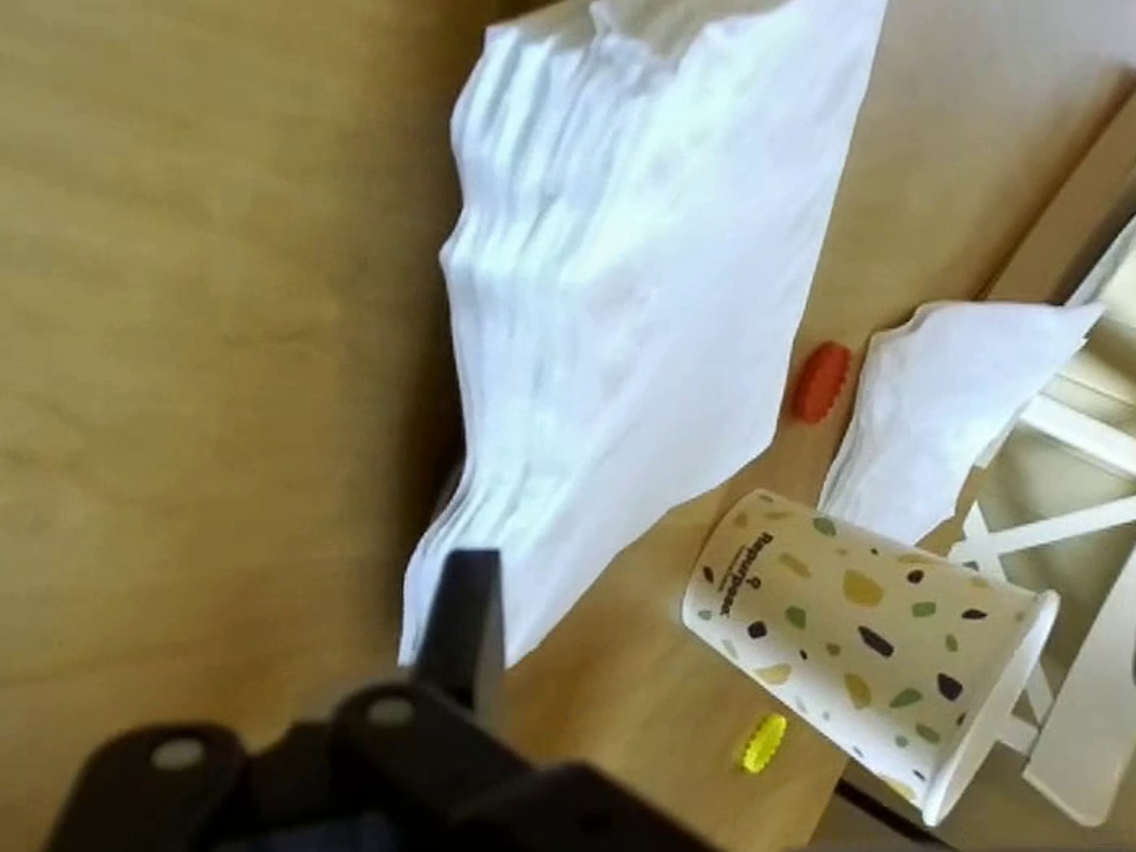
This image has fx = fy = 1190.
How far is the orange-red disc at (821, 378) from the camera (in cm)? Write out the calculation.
Real span ~ 3.2 cm
Opposite edges: (800, 422), (839, 343)
Span in pixels = sqrt((839 - 800)**2 + (422 - 343)**2) = 88 px
Distance = focal length * real span / span in pixels = 1190 * 3.2 / 88 = 43.3 cm
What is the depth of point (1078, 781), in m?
1.290
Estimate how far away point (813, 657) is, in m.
0.396
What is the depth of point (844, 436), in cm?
49.5
